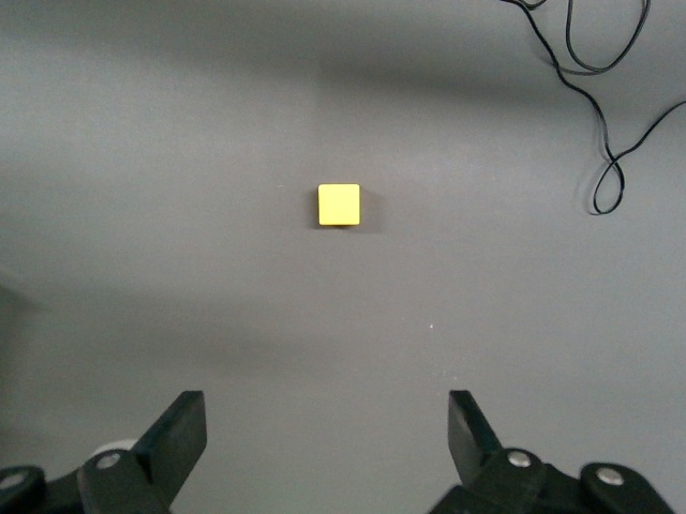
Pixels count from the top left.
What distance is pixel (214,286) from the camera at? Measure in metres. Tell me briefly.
The z-distance from the camera to pixel (214,286) is 0.584 metres.
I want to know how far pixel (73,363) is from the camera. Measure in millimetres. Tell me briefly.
The z-distance from the camera to pixel (73,363) is 604 millimetres.
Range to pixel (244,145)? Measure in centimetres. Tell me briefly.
Pixel (244,145) lies at roughly 55.5 centimetres from the camera.
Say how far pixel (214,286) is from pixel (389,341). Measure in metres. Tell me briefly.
Measured in 3D, the distance from pixel (214,286) to pixel (389,341) is 0.259 metres.
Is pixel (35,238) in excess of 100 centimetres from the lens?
nope
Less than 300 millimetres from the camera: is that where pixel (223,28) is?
nope
